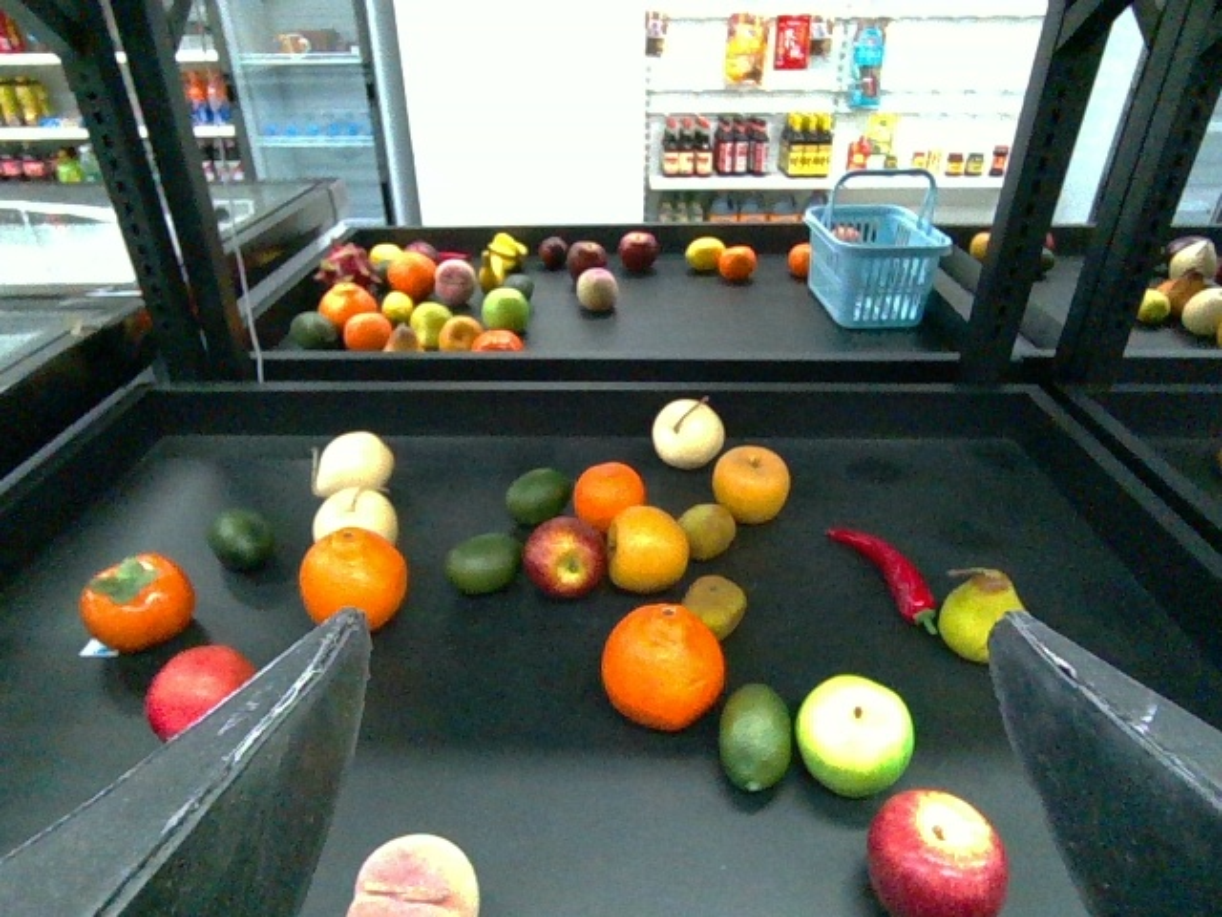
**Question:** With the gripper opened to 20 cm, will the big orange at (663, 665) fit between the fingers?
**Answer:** yes

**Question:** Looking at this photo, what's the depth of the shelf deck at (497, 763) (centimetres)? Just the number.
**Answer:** 59.4

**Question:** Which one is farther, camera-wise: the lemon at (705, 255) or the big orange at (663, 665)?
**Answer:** lemon

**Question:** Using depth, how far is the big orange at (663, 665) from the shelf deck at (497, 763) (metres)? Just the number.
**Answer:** 0.152

